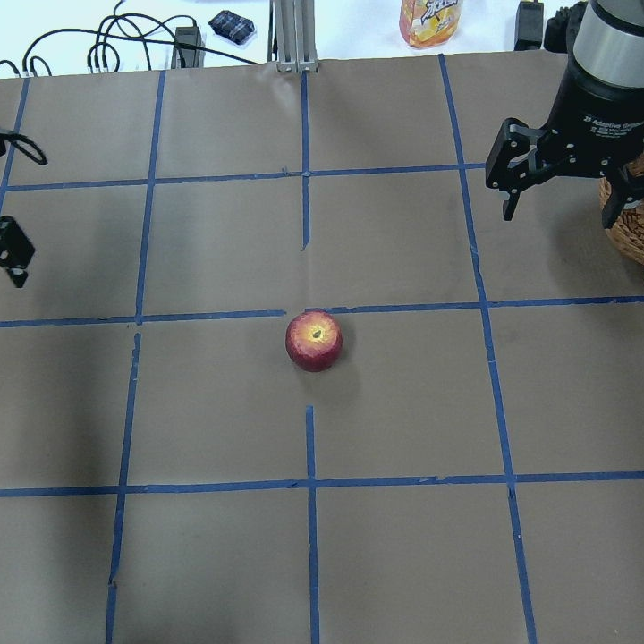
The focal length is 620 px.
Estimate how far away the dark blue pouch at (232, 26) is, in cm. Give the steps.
Real span ≈ 8.7 cm
Edge pixels: (214, 15), (251, 37)
Apparent span = sqrt((251 - 214)^2 + (37 - 15)^2) = 43 px
Depth = focal length * real span / apparent span = 620 * 8.7 / 43 = 125.4 cm
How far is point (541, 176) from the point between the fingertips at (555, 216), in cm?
7.5
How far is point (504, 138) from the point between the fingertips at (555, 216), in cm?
11.3
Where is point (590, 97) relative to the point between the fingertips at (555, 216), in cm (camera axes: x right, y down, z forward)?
-3.5, -6.2, -14.6
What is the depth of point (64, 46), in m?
1.234
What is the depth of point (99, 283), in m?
0.926
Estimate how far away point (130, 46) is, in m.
1.228
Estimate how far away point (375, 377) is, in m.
0.836
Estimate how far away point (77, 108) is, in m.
1.069
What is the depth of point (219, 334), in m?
0.874
